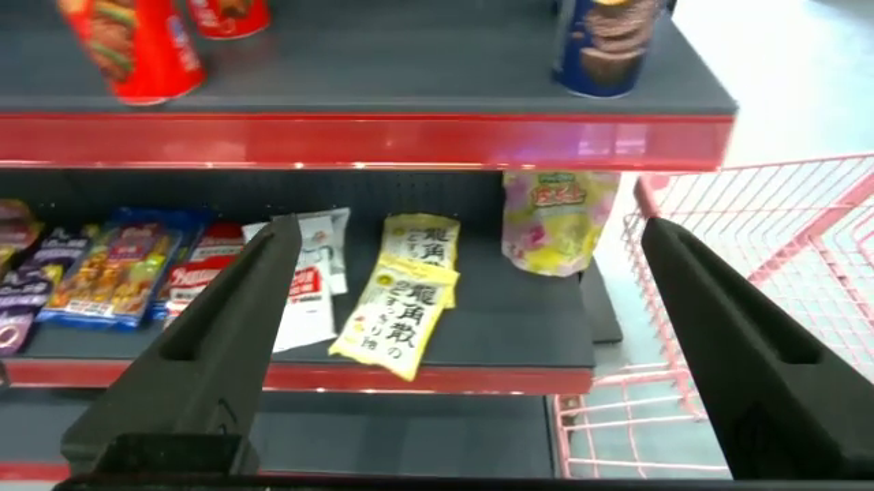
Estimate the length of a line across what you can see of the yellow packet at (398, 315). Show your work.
Actual span ≈ 12.3 cm
Endpoints: (360, 298), (432, 330)
Span in pixels = √((432 - 360)² + (330 - 298)²) = 79 px
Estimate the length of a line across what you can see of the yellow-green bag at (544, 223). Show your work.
Actual span ≈ 15.6 cm
Endpoints: (503, 222), (605, 225)
Span in pixels = √((605 - 503)² + (225 - 222)²) = 102 px
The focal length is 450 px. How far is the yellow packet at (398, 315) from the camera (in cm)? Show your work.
Depth = focal length × actual span / span in pixels = 450 × 12.3 / 79 = 70.1 cm
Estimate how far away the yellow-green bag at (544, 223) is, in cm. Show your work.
Depth = focal length × actual span / span in pixels = 450 × 15.6 / 102 = 68.8 cm
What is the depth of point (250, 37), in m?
0.41
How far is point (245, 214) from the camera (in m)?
0.83
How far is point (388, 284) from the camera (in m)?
0.71
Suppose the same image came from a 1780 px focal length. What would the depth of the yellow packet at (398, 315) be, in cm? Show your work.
Depth = focal length × actual span / span in pixels = 1780 × 12.3 / 79 = 277.1 cm
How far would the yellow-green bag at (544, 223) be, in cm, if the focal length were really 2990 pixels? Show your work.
Depth = focal length × actual span / span in pixels = 2990 × 15.6 / 102 = 457.3 cm
